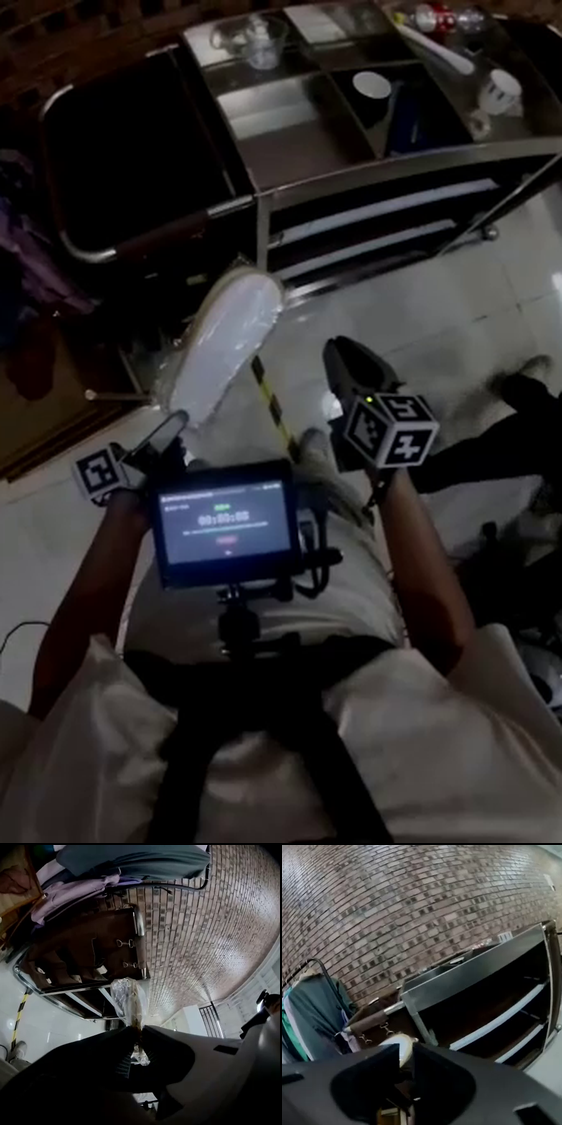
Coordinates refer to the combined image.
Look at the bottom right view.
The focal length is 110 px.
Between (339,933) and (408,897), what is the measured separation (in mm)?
623

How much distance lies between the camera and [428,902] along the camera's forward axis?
0.754 metres

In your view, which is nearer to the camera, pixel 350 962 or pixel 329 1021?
pixel 329 1021

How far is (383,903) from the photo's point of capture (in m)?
0.710

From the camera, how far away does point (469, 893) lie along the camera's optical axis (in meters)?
0.781

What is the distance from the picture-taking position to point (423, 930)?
0.791 m

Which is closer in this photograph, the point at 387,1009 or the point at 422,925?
the point at 387,1009

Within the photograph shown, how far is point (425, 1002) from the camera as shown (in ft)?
1.148

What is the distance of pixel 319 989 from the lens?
53.8 centimetres

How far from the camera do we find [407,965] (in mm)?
823

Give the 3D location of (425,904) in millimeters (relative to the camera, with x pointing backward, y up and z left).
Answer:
(-756, 625, -44)

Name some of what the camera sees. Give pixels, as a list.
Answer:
- cart (487, 992)

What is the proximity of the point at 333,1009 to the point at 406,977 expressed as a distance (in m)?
0.567

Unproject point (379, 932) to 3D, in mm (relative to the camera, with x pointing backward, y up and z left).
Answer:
(-749, 397, 312)

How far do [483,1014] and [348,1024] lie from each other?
64.6 centimetres

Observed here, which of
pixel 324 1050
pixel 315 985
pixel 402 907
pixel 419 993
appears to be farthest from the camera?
pixel 402 907

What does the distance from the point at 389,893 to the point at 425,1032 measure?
38.56 inches

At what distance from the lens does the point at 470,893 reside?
0.782 m
